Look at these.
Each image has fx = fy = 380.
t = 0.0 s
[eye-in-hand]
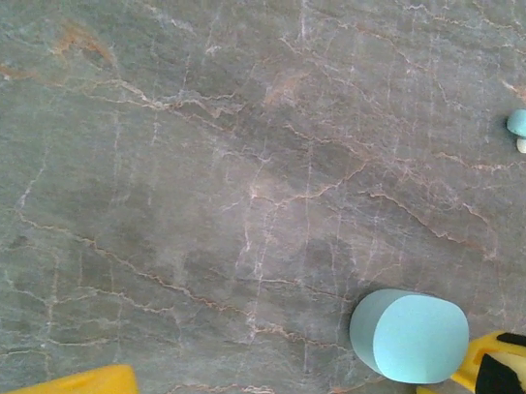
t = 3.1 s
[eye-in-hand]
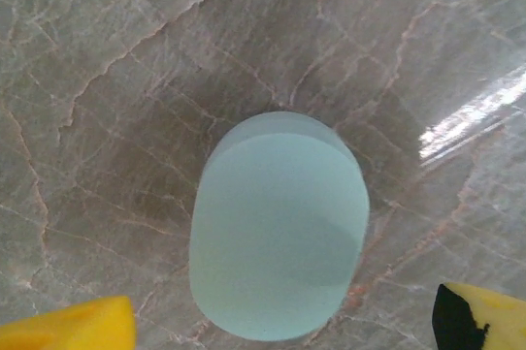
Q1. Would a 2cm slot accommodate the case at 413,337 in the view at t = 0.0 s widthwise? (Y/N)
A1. N

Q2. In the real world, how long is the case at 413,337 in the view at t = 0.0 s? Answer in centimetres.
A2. 5.9

